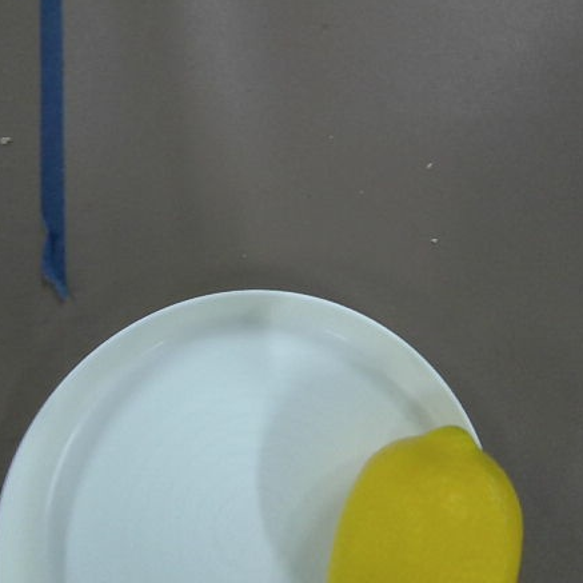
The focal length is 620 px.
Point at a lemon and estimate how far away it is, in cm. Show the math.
Position in the image: (432, 515)
Edges: (346, 504), (518, 504)
Span in the image = 518 - 346 = 172 px
Physical span ≈ 5.5 cm
Distance from the camera = focal length * physical span / span in the image = 620 * 5.5 / 172 = 19.8 cm
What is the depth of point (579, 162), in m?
0.27
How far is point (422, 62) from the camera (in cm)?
27.5
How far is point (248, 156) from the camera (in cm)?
26.5
